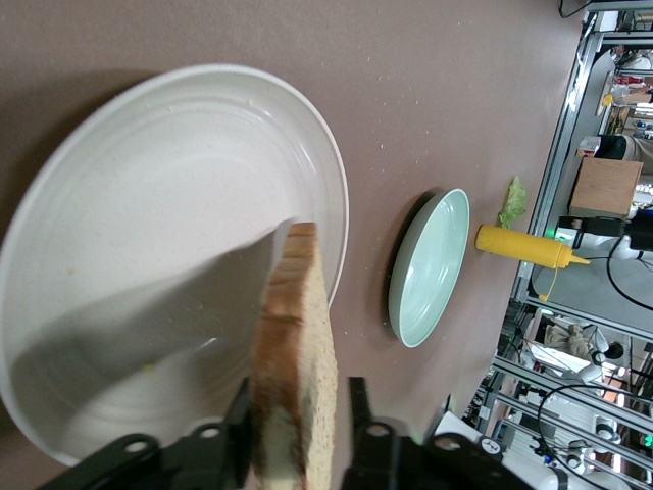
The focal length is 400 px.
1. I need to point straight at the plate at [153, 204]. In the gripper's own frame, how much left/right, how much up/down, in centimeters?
6.9 cm left; 8.1 cm up
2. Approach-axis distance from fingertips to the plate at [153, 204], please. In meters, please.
0.019 m
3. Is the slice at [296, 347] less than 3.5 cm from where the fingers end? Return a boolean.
false
